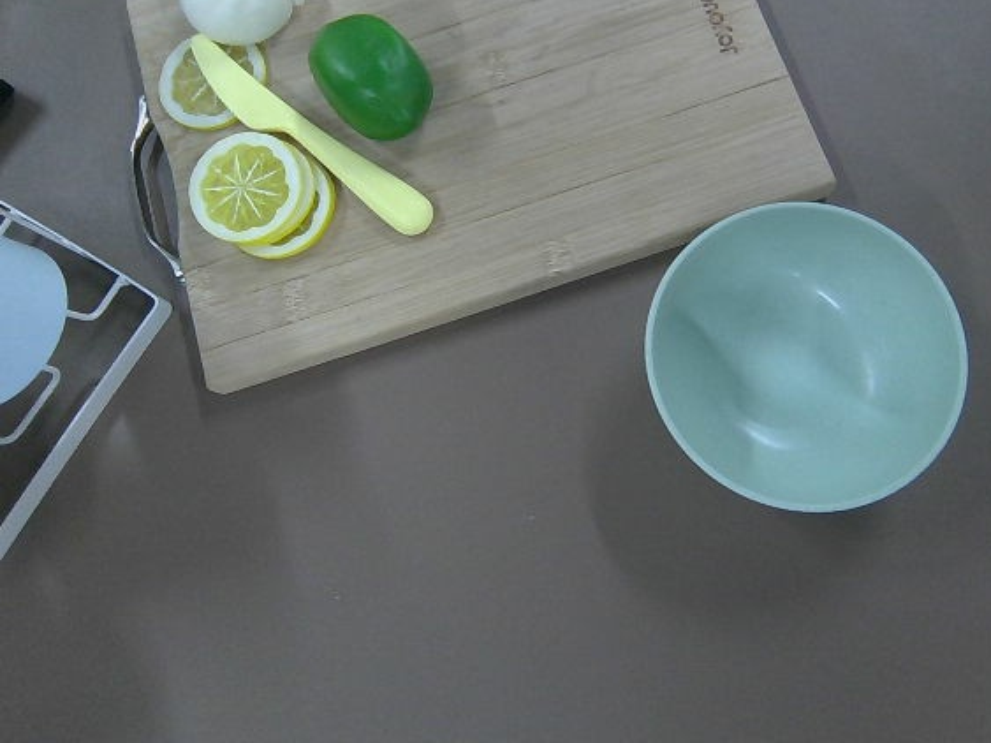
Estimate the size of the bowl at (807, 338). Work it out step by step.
Real span: about 13.6 cm
Edges: (645, 357), (967, 357)
Apparent span = 967 - 645 = 322 px
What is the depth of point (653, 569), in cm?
38.8
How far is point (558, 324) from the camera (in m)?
0.420
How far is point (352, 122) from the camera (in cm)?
40.6
